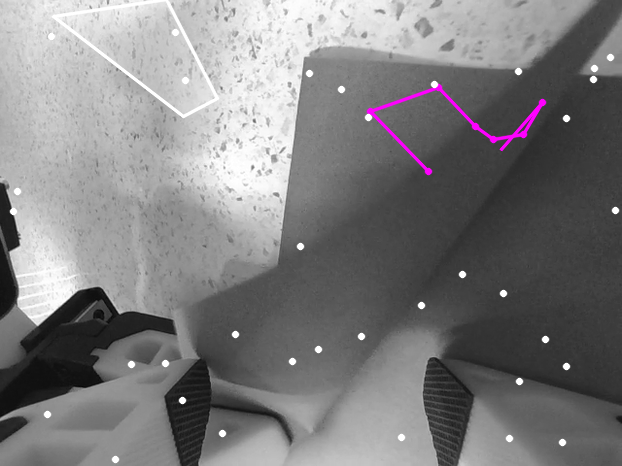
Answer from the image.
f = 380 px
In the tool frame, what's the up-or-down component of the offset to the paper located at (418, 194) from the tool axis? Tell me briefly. 4.2 centimetres up relative to the gripper axis.
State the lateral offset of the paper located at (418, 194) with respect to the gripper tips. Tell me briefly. 2.3 centimetres right, approximately.
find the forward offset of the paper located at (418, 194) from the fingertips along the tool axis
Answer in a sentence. I'd say 1.5 centimetres.
